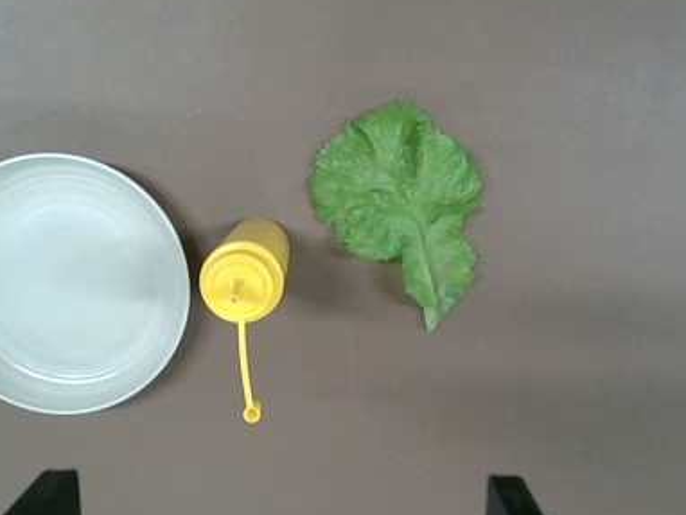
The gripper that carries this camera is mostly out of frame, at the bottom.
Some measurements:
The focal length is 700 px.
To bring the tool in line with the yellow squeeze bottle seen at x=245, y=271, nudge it left.
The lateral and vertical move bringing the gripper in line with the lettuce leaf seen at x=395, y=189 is 5.9 centimetres to the right and 5.5 centimetres up.
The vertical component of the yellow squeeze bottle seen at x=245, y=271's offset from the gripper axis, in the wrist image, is 1.6 centimetres up.
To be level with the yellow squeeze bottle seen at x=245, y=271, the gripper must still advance 22.2 centimetres.
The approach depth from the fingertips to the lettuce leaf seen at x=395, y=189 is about 35.6 centimetres.
